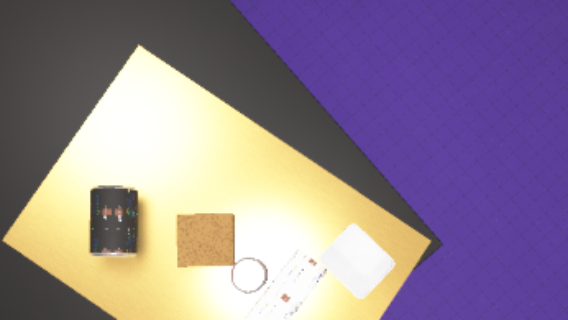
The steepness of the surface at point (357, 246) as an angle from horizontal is 1°.
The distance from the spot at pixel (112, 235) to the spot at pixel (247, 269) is 22.5 centimetres.
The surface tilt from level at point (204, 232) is 0°.
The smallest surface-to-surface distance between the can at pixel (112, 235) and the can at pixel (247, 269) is 15.9 centimetres.
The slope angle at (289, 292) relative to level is 0°.
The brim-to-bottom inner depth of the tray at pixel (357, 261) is 1.9 centimetres.
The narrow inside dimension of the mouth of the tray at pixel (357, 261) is 8.1 centimetres.
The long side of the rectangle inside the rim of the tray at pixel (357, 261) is 9.5 centimetres.
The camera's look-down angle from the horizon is 81°.
